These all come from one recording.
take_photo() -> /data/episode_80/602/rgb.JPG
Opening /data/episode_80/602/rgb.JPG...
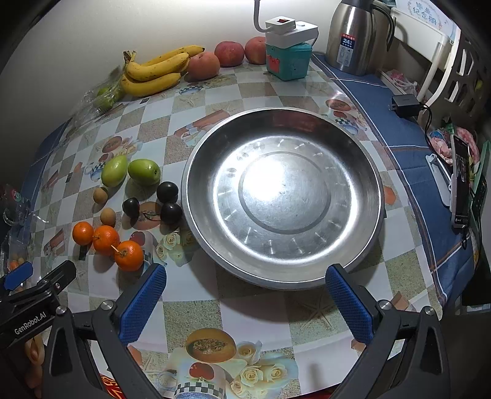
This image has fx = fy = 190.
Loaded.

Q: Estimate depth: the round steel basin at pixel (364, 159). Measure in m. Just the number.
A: 0.202
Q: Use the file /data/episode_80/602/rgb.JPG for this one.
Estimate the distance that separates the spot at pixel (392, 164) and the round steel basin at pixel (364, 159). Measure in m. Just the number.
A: 0.086
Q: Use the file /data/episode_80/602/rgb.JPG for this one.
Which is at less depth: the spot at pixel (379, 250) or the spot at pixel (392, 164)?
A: spot at pixel (379, 250)
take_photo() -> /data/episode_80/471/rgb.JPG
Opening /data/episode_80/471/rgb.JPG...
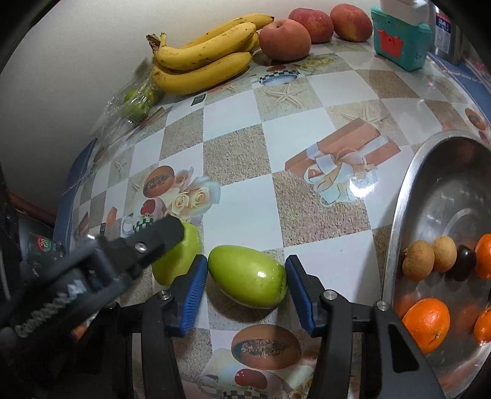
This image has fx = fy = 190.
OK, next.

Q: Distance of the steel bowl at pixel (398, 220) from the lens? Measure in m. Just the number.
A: 0.079
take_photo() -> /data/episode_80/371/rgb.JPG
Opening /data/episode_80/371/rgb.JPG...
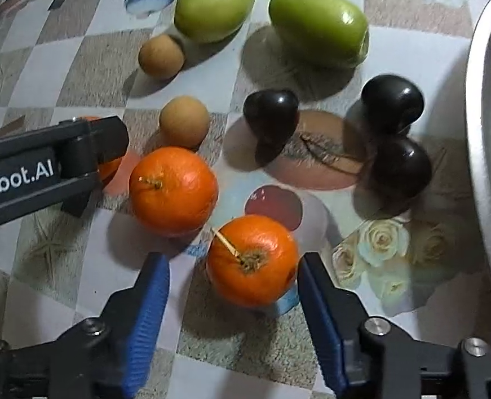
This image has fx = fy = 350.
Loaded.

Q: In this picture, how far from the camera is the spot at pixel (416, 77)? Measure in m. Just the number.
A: 0.152
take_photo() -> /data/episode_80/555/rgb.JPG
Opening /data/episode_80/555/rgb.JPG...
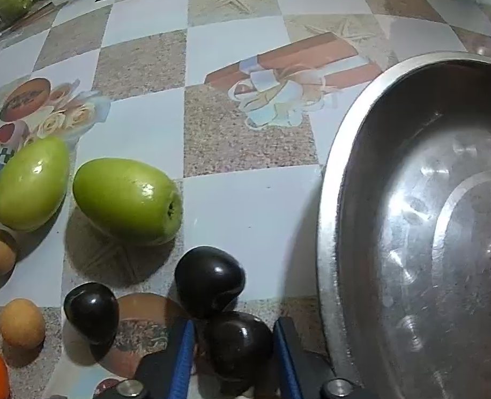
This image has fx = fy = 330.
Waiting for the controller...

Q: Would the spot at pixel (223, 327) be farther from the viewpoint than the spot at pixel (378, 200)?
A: no
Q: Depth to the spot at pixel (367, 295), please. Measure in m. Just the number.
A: 0.125
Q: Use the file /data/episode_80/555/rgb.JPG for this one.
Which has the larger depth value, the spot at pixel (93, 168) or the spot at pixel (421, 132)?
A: spot at pixel (421, 132)
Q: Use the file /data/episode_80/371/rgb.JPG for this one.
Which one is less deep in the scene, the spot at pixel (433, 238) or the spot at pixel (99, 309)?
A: spot at pixel (433, 238)
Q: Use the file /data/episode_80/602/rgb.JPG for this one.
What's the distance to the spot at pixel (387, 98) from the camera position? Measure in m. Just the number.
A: 0.304
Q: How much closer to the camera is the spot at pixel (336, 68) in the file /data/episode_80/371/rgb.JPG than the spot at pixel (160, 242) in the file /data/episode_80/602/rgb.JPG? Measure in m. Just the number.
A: 0.044
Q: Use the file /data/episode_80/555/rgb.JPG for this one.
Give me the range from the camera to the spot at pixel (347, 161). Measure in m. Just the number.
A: 0.122
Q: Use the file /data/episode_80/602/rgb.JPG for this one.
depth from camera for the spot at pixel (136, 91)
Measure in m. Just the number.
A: 0.324
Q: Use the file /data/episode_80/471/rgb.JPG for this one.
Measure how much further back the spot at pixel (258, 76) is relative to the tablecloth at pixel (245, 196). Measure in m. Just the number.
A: 0.047
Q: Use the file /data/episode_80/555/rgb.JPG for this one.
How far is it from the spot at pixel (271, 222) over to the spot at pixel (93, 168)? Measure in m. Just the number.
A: 0.082
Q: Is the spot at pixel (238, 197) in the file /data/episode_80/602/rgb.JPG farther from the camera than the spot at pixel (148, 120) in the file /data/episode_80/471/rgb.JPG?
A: no
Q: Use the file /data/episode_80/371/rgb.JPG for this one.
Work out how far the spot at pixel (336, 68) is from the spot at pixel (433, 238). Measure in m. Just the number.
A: 0.096
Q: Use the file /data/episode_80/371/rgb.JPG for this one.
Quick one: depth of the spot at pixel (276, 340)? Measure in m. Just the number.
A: 0.145
